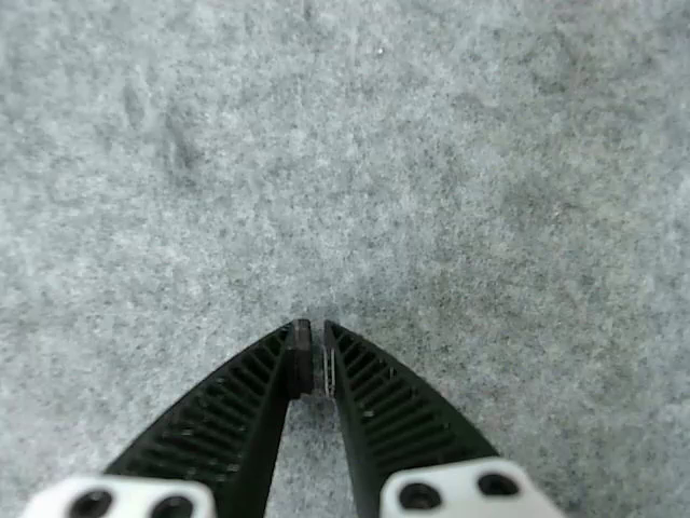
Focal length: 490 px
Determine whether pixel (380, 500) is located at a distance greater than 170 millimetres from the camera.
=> no
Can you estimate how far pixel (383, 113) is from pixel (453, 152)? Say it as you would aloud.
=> twenty-six millimetres
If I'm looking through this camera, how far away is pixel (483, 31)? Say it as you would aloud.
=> one hundred fifty-eight millimetres
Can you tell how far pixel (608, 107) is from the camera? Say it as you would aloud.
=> one hundred fifty-eight millimetres
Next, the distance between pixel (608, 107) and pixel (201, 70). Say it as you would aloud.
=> one hundred thirty-two millimetres
